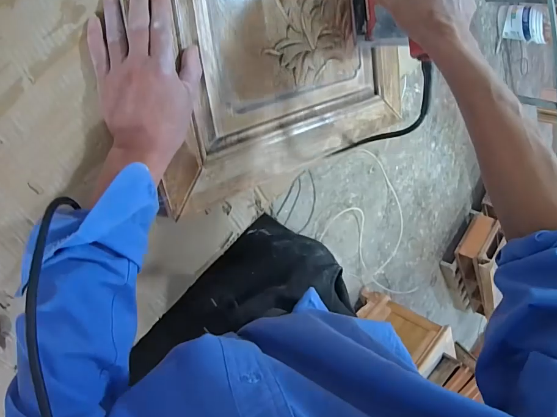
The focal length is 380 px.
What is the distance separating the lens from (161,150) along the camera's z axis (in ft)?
1.05

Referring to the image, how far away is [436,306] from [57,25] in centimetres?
318.9

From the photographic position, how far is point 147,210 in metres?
0.30

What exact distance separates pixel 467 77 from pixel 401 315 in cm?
168.2

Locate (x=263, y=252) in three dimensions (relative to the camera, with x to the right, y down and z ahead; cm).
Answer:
(-2.4, 6.8, 57.8)

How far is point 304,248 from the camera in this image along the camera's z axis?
23.10 inches

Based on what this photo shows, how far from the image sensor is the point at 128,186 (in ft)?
0.91

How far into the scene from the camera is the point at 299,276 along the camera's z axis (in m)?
0.55

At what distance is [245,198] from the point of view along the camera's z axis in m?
0.46

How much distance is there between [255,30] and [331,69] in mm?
127

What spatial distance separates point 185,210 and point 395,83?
374 mm

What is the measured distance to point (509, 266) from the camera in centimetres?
25.9

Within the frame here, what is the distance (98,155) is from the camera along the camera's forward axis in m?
0.34

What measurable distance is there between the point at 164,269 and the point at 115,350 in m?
0.17

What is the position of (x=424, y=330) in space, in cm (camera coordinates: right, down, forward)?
(68.1, 60.0, 164.1)

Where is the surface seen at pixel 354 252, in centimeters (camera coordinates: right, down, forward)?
(38.4, 23.0, 189.6)

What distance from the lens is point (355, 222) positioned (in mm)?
1787
